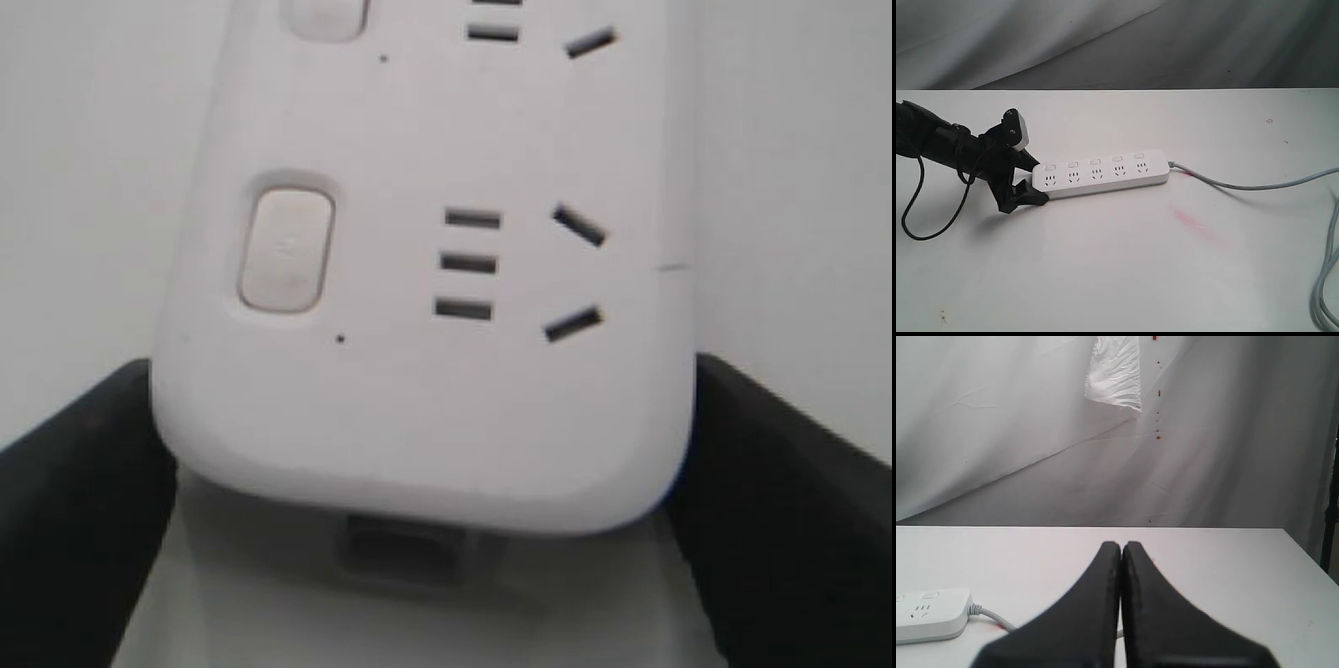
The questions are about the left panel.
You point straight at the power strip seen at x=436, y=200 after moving 0.0 in to the right and 1.6 in up.
